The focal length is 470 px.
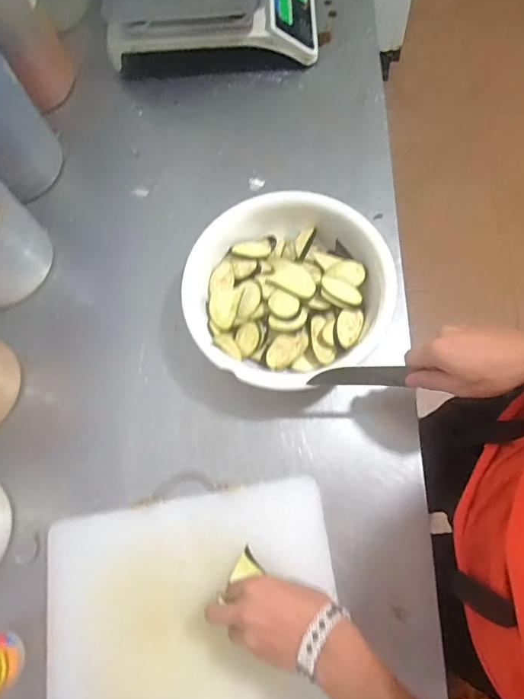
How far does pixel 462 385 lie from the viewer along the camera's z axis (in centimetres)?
44.2

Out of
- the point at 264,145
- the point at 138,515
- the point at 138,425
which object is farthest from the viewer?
the point at 264,145

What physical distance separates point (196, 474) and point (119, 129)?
552 mm

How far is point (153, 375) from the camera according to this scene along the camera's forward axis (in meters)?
0.640

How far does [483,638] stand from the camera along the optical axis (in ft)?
1.442

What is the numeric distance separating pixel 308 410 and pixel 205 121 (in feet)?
1.629

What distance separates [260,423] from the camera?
59.4cm

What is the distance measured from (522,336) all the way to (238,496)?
13.92 inches

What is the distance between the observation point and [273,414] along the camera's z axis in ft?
1.955

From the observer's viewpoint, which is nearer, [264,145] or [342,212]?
[342,212]

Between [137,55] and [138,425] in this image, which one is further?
[137,55]

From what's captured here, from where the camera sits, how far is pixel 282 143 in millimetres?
746

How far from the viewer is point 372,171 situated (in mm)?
738

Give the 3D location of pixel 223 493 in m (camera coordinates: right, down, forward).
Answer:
(-0.043, 0.167, 0.565)

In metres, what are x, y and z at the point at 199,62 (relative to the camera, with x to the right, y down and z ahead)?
(-0.100, -0.470, 0.755)

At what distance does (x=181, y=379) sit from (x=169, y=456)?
0.321 ft

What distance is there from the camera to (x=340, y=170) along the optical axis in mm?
742

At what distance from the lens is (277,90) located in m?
0.760

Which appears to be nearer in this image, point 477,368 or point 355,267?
point 477,368

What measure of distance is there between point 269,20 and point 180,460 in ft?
2.176

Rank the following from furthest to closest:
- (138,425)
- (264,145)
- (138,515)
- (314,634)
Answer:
(264,145) → (138,425) → (138,515) → (314,634)

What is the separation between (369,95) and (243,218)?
0.339m

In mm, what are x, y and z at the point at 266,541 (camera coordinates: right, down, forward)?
(6, 213, 540)
